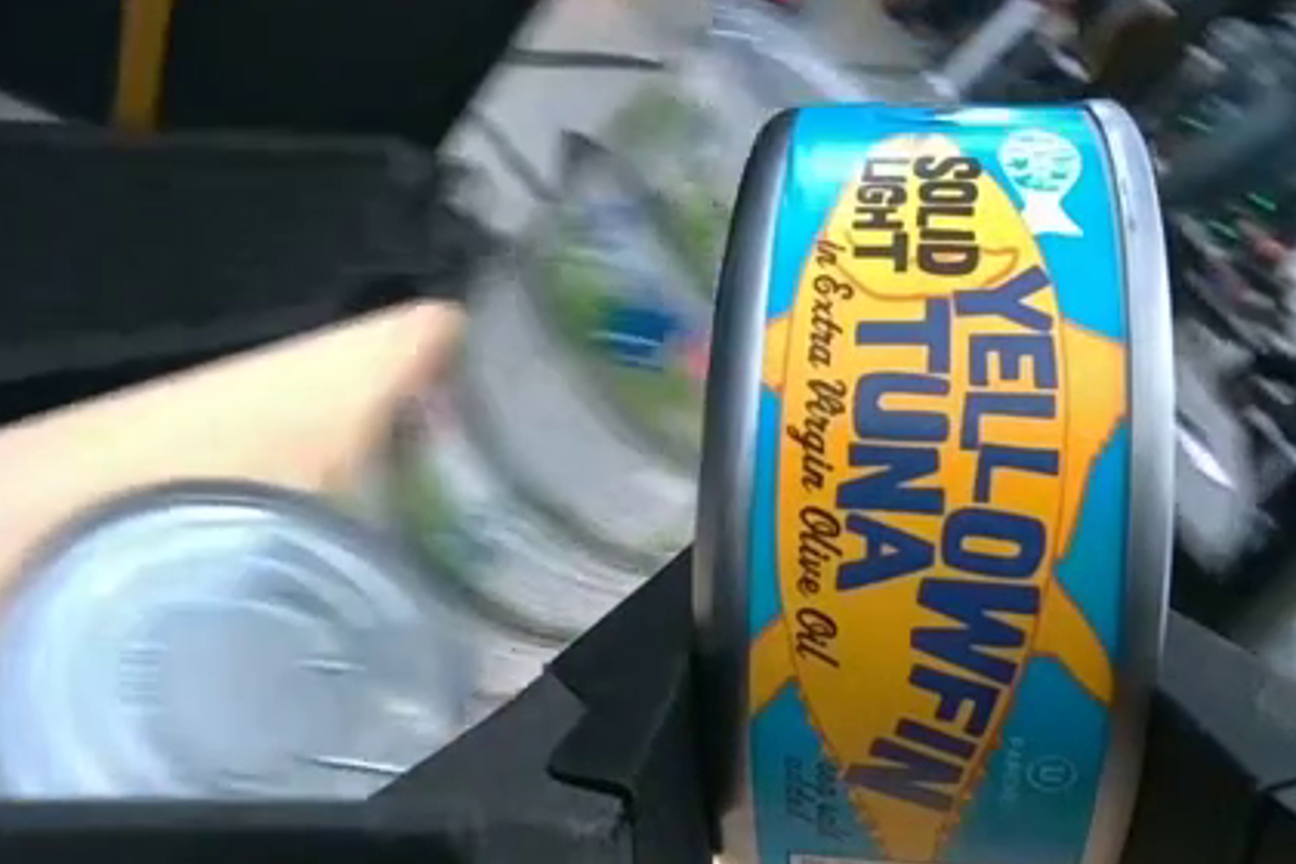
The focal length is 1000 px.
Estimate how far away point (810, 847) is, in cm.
8.1
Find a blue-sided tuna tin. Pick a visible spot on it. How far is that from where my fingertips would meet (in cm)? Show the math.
Where the fingertips would meet: pixel (862, 601), depth ≈ 11.0 cm
Blue-sided tuna tin: pixel (933, 479), depth ≈ 7.1 cm
Forward = object depth - fingertip depth = 7.1 - 11.0 = -3.9 cm
Right of the fingertips ≈ 0.1 cm
Down from the fingertips ≈ -1.5 cm
Distance = √(forward² + right² + down²) = √((-3.9)² + 0.1² + (-1.5)²) = 4.2 cm
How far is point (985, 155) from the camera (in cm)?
8.1
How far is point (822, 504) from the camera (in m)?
0.072
